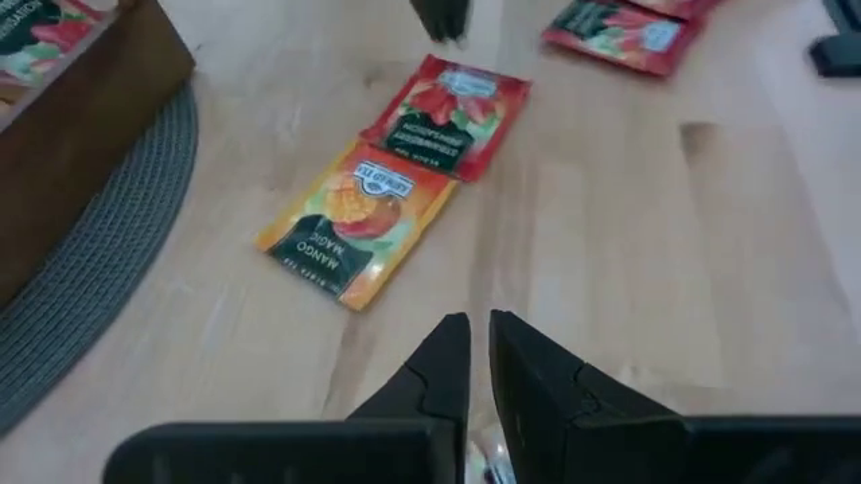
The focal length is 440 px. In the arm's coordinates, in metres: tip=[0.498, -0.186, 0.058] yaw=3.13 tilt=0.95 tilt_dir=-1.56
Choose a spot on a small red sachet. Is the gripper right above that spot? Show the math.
Small red sachet: at (444, 123)
Where the gripper would land: (468, 388)
Gap right in the picture ≈ -0.007 m
Gap up in the picture ≈ 0.131 m
Picture right, in the arm's axes = (cos(yaw), sin(yaw)) = (cos(3.13), sin(3.13)) = (-1.000, 0.012)
Picture up, in the arm's axes = (-sin(yaw), cos(yaw)) = (-0.012, -1.000)
Move = gap right · picture right + gap up · picture up = -0.007 · (-1.000, 0.012) + 0.131 · (-0.012, -1.000) = (0.005, -0.131) m
New position = tip + move = (0.498, -0.186) + (0.005, -0.131) = (0.503, -0.317) m
Distance to move = √(0.005² + (-0.131)²) = 0.131 m
Lined up (within 0.02 m)? 0.131 ≥ 0.02, so no
